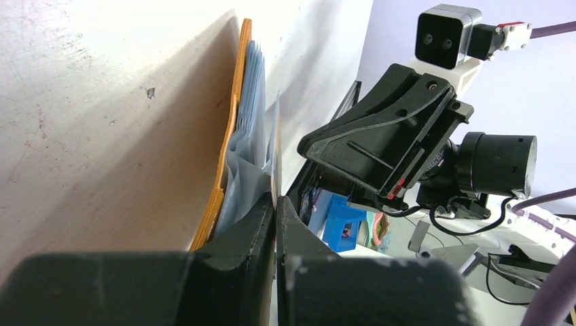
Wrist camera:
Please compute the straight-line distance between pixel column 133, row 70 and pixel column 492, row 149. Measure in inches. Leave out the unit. 11.3
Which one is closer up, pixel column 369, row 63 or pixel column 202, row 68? pixel column 202, row 68
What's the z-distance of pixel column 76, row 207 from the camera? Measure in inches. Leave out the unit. 4.1
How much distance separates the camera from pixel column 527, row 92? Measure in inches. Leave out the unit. 23.1
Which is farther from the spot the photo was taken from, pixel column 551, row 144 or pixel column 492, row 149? pixel column 551, row 144
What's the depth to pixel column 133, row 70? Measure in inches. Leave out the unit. 4.3
